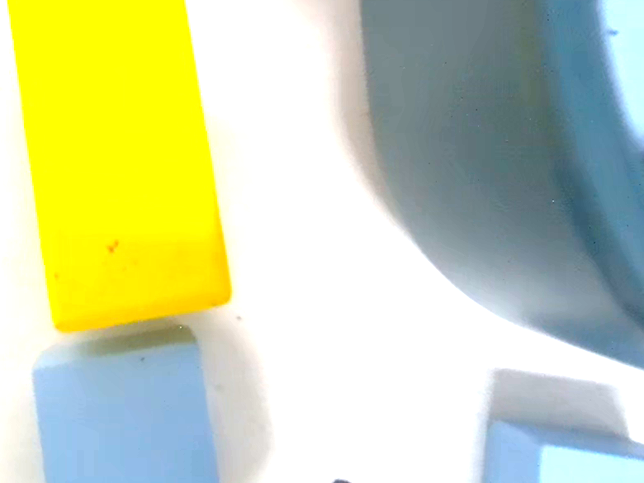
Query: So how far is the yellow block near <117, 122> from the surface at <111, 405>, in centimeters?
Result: I'd say 4.6 cm.
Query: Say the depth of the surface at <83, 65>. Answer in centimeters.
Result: 7.8 cm from the camera.
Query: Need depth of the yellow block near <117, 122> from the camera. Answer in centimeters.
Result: Approximately 7.9 cm.
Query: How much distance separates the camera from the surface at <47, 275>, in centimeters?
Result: Somewhere near 7.6 cm.
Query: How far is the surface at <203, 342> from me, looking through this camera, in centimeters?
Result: 11.1 cm, roughly.
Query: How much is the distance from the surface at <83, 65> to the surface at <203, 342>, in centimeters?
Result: Around 5.7 cm, point to point.
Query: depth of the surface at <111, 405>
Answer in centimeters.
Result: It's about 9.2 cm away.
